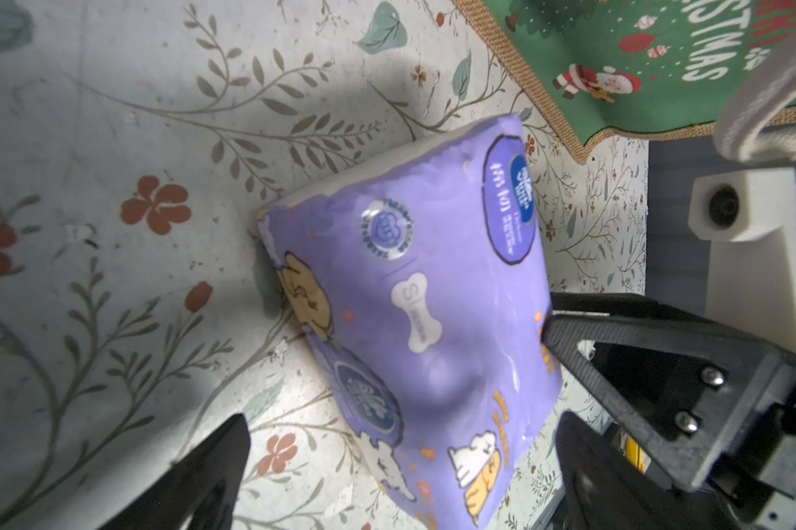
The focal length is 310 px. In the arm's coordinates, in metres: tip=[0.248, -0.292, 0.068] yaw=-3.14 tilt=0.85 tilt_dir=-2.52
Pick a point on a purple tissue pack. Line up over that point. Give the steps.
Purple tissue pack: pixel (406, 248)
Spot straight below the gripper: (394, 424)
Offset right in the picture ≈ -0.004 m
Offset up in the picture ≈ 0.051 m
Picture right, in the arm's axes = (cos(yaw), sin(yaw)) = (cos(-3.14), sin(-3.14)) = (-1.000, -0.002)
Picture up, in the arm's axes = (-sin(yaw), cos(yaw)) = (0.002, -1.000)
Move = offset right × picture right + offset up × picture up = -0.004 × (-1.000, -0.002) + 0.051 × (0.002, -1.000) = (0.004, -0.051) m
New position = tip + move = (0.248, -0.292) + (0.004, -0.051) = (0.252, -0.343) m
Distance to move = √(0.004² + (-0.051)²) = 0.051 m
Lined up before moving (within 0.02 m)? 0.051 ≥ 0.02, so no
